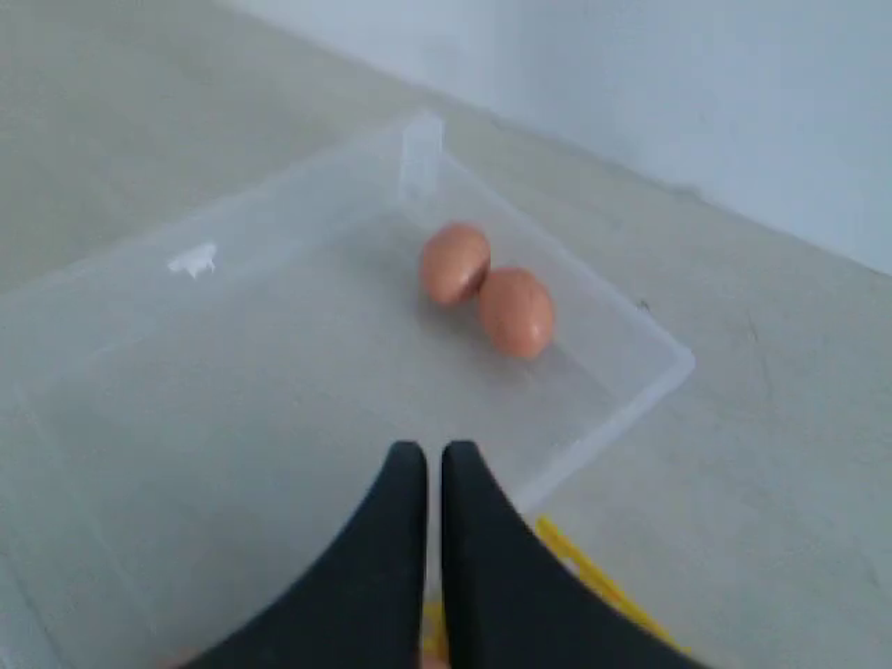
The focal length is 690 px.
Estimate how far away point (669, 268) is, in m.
0.464
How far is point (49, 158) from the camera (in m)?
0.476
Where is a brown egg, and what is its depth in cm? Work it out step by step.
Pixel: (516, 303)
Edges: (516, 268), (516, 356)
Span in the image = 356 - 268 = 88 px
Actual span ~ 4.9 cm
Depth = focal length * actual span / span in the image = 690 * 4.9 / 88 = 38.4 cm
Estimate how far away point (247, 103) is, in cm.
53.1
